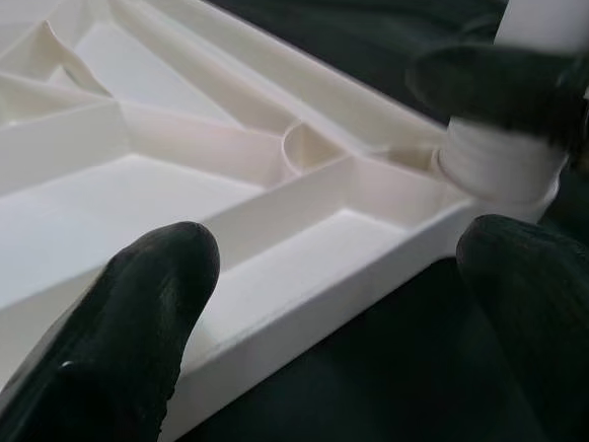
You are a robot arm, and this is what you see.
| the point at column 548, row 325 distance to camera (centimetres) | 6.8 |
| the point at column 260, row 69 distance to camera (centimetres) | 27.7 |
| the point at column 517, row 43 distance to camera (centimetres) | 13.5 |
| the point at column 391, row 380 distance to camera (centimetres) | 13.9 |
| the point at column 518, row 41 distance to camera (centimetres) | 13.5 |
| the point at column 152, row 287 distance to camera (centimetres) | 6.9 |
